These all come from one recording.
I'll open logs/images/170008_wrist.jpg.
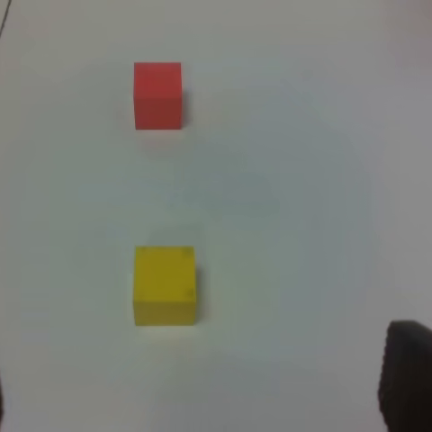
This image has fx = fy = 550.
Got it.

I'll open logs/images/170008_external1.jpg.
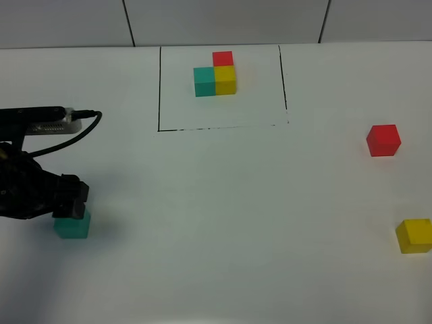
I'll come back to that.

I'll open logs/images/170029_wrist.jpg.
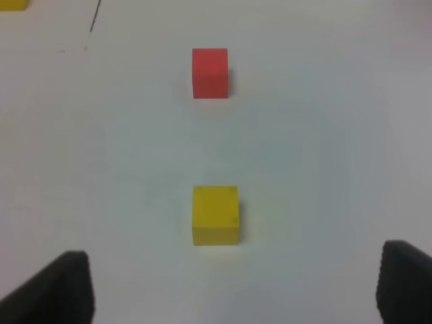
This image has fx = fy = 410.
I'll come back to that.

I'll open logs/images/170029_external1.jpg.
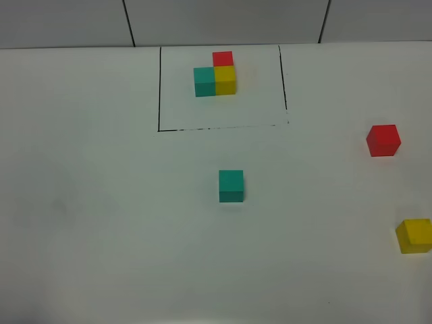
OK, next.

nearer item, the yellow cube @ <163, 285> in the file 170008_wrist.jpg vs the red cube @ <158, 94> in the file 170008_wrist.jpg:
the yellow cube
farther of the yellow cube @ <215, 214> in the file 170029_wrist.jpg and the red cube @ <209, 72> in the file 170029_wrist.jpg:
the red cube
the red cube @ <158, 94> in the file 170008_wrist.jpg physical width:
4 centimetres
